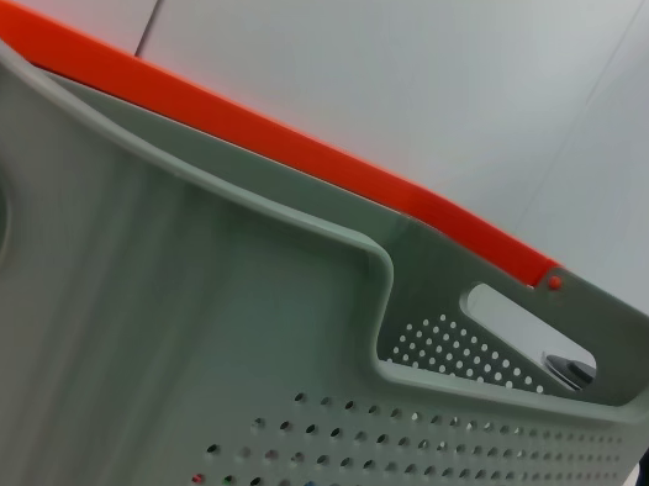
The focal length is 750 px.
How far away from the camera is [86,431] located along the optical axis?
0.198 meters

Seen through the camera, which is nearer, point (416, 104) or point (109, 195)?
point (109, 195)

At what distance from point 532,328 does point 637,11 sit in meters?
0.321

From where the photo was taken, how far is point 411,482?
26.7 centimetres

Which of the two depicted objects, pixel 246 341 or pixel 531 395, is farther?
pixel 531 395

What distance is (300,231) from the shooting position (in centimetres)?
19.3

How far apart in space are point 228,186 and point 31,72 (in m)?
0.072

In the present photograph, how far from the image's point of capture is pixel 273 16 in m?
0.443

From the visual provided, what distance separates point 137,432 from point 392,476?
10.0 cm

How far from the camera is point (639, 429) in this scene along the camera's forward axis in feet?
1.201

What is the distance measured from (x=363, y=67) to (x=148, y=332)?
0.343 meters

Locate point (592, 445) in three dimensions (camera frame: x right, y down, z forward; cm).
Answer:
(12.1, 9.2, 33.9)

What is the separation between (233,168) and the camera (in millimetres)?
458

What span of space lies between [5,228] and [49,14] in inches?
7.56

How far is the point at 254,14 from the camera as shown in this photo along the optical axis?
43.6cm

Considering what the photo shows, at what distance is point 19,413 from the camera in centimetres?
20.8

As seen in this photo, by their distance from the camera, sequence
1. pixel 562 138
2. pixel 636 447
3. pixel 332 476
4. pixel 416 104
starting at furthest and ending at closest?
pixel 562 138 → pixel 416 104 → pixel 636 447 → pixel 332 476

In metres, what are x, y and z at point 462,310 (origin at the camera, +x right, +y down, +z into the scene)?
(0.097, 0.048, 0.527)

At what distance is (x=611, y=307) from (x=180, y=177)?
1.131 ft

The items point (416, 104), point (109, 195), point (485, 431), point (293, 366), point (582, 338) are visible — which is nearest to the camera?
point (109, 195)

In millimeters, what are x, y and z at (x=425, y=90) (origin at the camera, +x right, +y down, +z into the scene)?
(72, -109, 539)

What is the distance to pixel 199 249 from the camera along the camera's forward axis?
7.35 inches

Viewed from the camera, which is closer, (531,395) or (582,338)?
(531,395)
